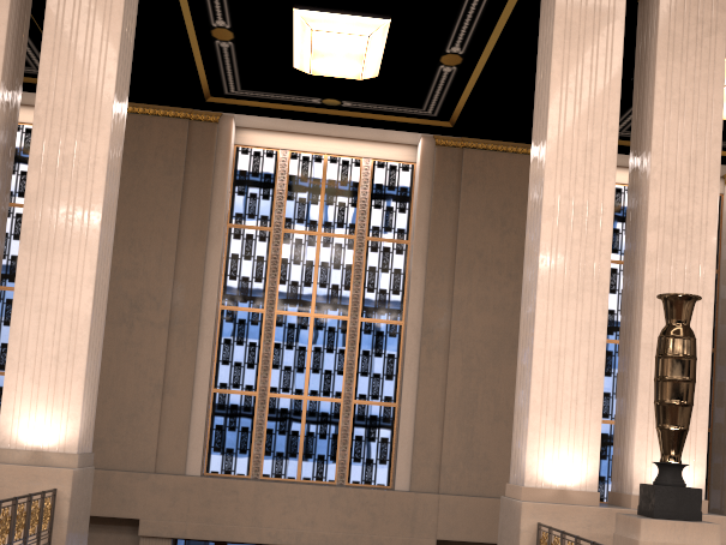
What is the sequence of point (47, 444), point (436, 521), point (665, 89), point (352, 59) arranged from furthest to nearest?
point (436, 521)
point (352, 59)
point (665, 89)
point (47, 444)

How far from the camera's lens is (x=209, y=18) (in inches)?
534

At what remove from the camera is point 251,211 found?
1735 centimetres

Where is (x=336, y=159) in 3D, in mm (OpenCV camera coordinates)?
(-426, -1852, 17586)

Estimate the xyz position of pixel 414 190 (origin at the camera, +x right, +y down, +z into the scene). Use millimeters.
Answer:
(854, -1340, 17490)

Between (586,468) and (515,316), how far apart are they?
7.10 meters

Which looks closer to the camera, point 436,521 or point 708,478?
point 436,521

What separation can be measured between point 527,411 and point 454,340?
6.75m

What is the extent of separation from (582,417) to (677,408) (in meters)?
1.46

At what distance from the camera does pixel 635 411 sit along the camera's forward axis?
32.4 ft

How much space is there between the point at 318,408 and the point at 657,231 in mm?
8109

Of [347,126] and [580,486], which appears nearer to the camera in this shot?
[580,486]

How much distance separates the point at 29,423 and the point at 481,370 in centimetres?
858

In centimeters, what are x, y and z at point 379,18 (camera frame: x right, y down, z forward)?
(21, -304, 1295)

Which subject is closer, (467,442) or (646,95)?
(646,95)

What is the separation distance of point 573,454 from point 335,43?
6.33 metres

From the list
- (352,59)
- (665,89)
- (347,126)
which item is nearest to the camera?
(665,89)

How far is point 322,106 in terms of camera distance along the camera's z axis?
54.5 ft

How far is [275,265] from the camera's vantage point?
17.2 meters

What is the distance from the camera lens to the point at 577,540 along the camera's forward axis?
314 inches

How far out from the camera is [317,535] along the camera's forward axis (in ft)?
51.3

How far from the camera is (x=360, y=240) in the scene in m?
17.4

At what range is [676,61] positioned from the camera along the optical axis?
10374 mm
